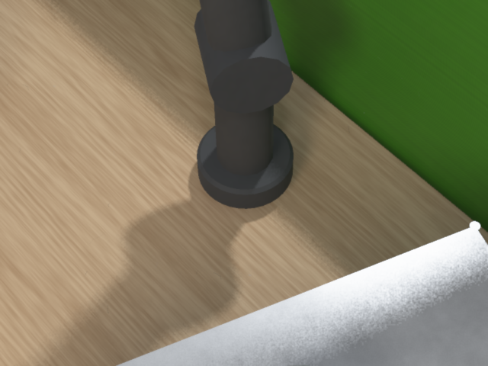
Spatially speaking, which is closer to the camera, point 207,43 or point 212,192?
point 207,43

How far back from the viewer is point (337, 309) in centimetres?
91.3

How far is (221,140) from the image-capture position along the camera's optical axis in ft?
3.821

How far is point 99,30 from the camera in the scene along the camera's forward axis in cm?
137.0

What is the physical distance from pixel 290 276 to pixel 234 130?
0.166m

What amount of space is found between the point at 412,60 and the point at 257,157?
19.0cm

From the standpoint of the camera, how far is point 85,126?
1283mm

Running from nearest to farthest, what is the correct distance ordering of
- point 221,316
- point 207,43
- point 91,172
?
point 207,43 < point 221,316 < point 91,172

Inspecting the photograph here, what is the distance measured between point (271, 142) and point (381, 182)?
5.50 inches

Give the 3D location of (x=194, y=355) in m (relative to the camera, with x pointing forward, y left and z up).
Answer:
(0.891, 0.040, -0.139)

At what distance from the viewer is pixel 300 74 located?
1.334m

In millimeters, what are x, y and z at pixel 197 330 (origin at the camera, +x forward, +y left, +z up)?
(1130, 47, -150)

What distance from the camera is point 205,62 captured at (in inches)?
41.87

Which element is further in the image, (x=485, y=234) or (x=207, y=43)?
(x=485, y=234)

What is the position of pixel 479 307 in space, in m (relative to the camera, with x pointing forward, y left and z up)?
(0.913, -0.193, -0.102)

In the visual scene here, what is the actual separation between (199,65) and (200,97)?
0.159 feet

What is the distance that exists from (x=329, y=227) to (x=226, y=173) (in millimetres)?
125

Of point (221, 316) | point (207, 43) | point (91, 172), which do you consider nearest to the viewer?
point (207, 43)

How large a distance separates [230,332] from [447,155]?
392 mm

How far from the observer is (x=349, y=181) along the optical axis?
1233mm

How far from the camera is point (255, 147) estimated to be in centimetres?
115.9

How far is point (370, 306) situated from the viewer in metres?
0.915
